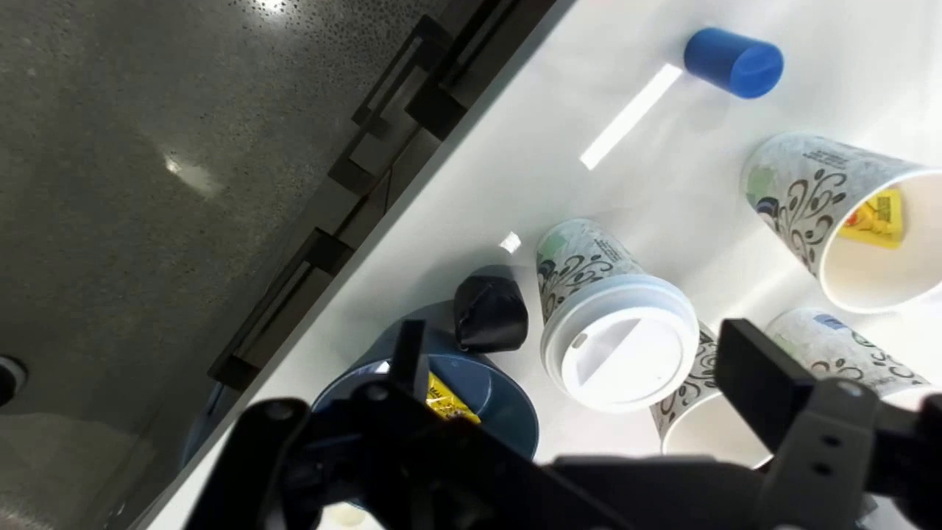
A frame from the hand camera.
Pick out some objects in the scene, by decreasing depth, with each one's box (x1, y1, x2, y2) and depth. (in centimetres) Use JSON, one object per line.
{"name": "dark blue bowl", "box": [313, 325, 539, 459], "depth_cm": 44.8}
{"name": "paper cup with lid", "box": [765, 308, 940, 410], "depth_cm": 40.3}
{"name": "black plastic object", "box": [454, 275, 528, 353], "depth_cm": 37.2}
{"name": "paper cup with lid", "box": [651, 323, 772, 468], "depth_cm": 35.9}
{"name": "patterned paper cup", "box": [536, 219, 646, 322], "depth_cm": 33.8}
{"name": "yellow packet", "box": [838, 188, 904, 249], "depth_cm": 33.3}
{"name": "patterned paper cup", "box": [743, 133, 942, 313], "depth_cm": 31.3}
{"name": "paper cup with lid", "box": [536, 219, 698, 412], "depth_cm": 28.8}
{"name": "blue cylinder", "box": [684, 28, 784, 99], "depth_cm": 28.6}

